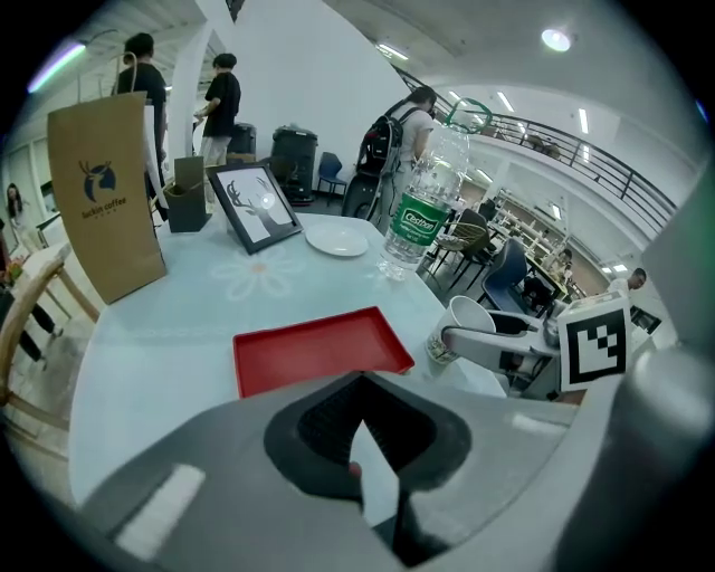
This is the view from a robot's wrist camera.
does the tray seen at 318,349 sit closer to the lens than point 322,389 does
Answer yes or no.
No.
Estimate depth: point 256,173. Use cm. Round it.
Point 256,173 lies at roughly 30cm from the camera.
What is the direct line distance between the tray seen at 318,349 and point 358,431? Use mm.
Straight-line distance, the tray seen at 318,349 to point 358,431: 101mm.
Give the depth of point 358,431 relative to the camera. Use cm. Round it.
From the viewpoint of this photo, point 358,431 is 14cm away.
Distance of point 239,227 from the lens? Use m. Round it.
The distance between the lens and point 239,227 is 0.26m.
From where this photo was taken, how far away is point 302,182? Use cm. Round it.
From the lens, point 302,182 is about 192cm away.
